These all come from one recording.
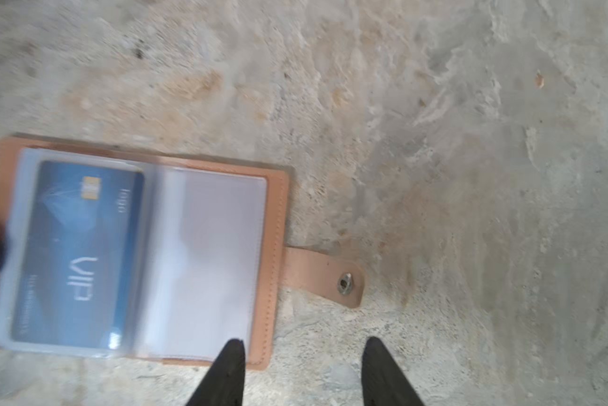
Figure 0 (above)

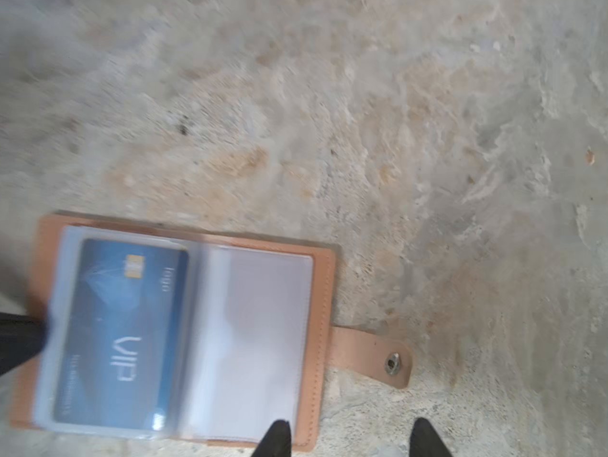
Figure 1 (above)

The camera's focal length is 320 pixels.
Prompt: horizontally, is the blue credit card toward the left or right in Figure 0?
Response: Left

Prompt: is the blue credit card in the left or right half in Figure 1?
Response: Left

